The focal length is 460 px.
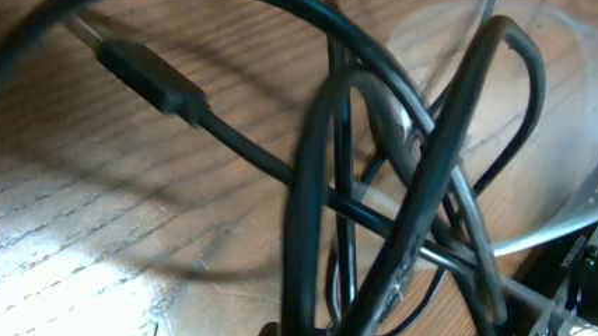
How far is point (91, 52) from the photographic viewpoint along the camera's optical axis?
0.131 m

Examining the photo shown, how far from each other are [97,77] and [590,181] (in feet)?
1.543

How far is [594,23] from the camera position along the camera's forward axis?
0.392 meters

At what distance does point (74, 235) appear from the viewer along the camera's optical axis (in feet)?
0.441

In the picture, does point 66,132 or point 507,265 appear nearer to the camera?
point 66,132

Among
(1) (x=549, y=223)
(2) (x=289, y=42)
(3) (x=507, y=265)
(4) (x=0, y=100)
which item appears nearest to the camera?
(4) (x=0, y=100)

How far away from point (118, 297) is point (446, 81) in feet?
0.648

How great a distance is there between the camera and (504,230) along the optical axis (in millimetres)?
333

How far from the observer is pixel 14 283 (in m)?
0.125

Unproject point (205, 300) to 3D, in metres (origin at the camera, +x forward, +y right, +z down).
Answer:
(0.168, -0.035, 0.049)

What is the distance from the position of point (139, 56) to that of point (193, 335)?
100mm

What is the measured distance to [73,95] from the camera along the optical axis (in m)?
0.130

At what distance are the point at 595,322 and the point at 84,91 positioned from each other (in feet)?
1.330

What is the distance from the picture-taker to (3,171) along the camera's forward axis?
121mm

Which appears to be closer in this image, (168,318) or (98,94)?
(98,94)

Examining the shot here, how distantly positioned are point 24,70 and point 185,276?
0.269 feet

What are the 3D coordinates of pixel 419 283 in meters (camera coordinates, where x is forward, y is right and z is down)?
(0.261, 0.070, 0.067)

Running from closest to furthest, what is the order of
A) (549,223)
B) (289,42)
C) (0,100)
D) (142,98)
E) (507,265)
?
1. (0,100)
2. (142,98)
3. (289,42)
4. (507,265)
5. (549,223)

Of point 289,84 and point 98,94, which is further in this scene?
point 289,84

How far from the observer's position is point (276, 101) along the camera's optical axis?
177mm

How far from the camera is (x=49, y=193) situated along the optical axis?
0.129m

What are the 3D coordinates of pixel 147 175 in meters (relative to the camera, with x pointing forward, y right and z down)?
(0.147, -0.048, 0.003)

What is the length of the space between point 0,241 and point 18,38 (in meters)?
0.054
